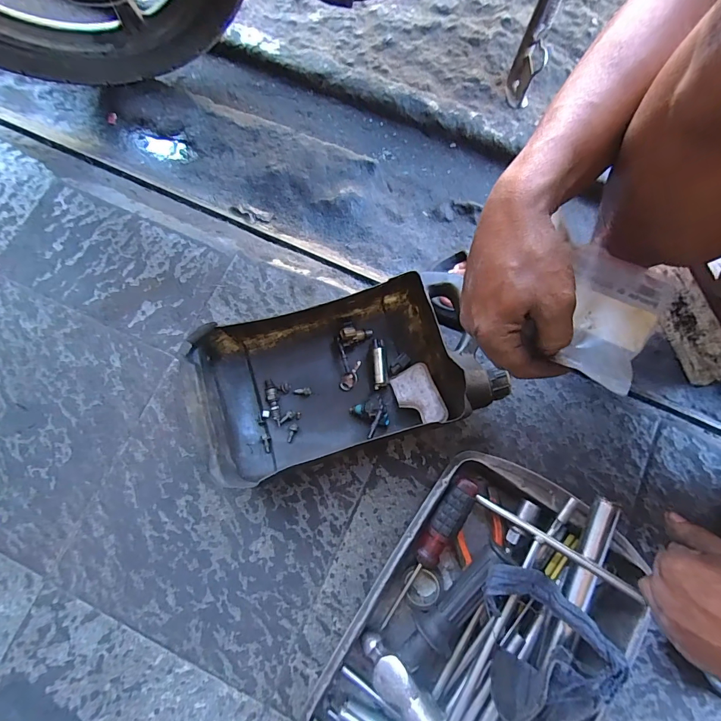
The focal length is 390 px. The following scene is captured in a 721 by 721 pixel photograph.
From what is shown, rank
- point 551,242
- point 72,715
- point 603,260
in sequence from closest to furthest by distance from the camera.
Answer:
point 551,242 → point 603,260 → point 72,715

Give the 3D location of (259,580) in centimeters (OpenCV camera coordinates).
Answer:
(-11.9, 25.9, 45.5)

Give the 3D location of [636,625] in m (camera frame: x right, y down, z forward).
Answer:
(0.279, 0.268, 0.390)

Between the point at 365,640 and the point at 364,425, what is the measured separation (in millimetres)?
233

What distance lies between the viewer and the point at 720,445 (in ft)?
1.585

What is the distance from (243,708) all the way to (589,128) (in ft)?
2.079

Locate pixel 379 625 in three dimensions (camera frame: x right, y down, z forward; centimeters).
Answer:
(2.2, 29.6, 43.1)

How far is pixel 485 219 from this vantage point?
27.6 centimetres

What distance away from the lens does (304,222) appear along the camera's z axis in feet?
1.956

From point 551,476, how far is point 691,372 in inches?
9.49

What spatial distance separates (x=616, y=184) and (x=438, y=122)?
1.343 feet

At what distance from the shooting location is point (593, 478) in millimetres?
472

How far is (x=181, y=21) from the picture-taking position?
1.879ft

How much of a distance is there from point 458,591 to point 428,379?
228 mm

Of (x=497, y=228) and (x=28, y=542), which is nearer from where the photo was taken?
(x=497, y=228)

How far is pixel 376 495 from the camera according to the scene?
18.52 inches

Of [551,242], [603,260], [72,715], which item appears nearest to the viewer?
[551,242]

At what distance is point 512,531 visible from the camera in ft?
1.384

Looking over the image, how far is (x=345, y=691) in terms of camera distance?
1.395 ft

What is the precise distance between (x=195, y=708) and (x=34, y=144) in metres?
0.815

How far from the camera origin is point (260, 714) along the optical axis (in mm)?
427

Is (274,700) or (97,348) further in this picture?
(97,348)

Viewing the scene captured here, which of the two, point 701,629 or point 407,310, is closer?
point 701,629
